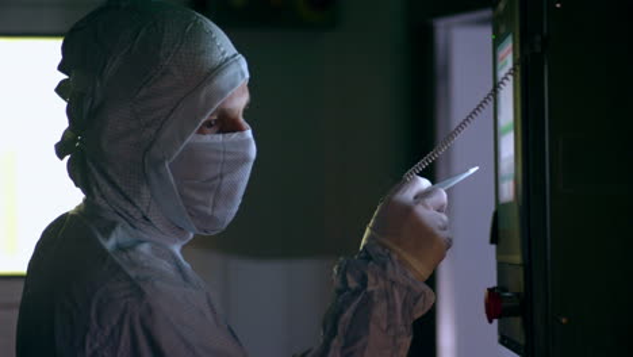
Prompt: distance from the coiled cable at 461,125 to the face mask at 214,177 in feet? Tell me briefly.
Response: Close to 1.1 ft.

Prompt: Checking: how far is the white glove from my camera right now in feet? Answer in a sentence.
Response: It's 5.1 ft away.

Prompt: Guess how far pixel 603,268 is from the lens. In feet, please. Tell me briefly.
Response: 5.0 ft, roughly.

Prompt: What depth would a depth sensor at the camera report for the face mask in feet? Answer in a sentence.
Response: I'd estimate 5.7 ft.

